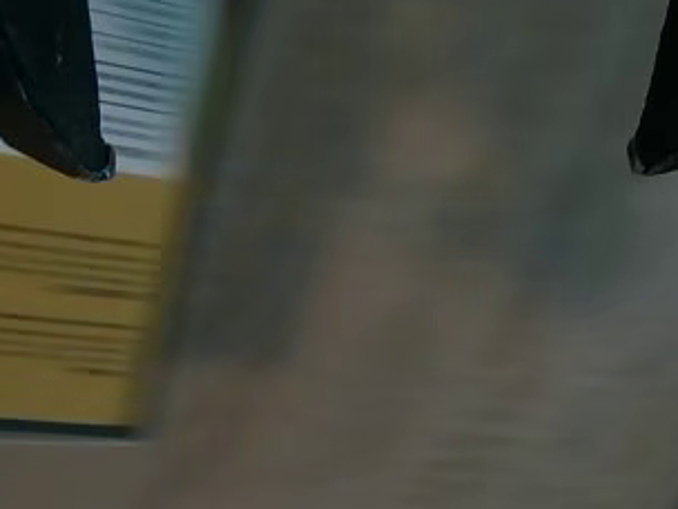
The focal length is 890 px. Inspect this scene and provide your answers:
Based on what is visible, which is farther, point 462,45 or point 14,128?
point 462,45

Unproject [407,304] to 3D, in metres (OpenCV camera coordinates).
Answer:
(0.022, 0.016, 0.289)

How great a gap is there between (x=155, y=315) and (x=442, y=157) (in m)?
0.121

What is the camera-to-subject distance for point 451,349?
0.303 m

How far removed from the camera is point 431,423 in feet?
1.033

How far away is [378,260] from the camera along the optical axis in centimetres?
27.8

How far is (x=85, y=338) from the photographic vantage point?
17.5 centimetres

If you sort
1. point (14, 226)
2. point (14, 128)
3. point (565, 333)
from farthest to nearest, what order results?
point (565, 333), point (14, 226), point (14, 128)

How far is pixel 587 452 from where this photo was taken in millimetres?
346

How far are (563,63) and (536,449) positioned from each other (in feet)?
0.489

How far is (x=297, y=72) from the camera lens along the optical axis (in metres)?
0.243

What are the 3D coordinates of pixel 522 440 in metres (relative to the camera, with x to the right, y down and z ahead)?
(0.069, 0.070, 0.333)

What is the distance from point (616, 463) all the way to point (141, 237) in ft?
0.830

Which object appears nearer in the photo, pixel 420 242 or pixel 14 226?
pixel 14 226

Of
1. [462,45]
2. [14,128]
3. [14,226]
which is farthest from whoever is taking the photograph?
[462,45]

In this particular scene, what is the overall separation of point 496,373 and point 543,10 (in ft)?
0.414

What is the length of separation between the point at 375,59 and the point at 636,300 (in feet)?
0.453

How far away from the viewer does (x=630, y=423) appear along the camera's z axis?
0.346 m

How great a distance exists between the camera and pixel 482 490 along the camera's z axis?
0.338 m

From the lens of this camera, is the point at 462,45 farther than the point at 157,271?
Yes

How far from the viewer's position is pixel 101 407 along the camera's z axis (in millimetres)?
183

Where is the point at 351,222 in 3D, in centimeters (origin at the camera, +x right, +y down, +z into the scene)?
(0.3, -1.0, 26.9)

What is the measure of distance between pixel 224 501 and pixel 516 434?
0.111m
